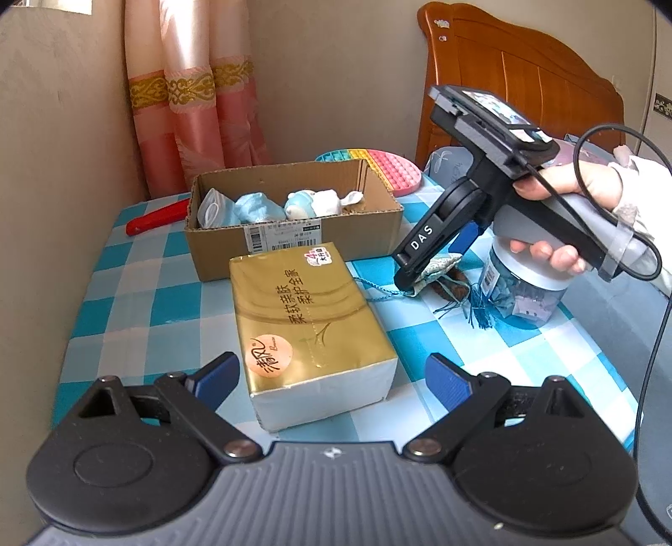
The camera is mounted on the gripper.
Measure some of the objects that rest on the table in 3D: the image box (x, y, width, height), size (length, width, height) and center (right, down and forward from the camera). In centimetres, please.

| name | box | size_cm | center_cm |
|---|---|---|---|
| gold tissue box | [230, 243, 167, 188] | [12.7, 9.1, 6.2] | [-2.5, 4.6, 23.5] |

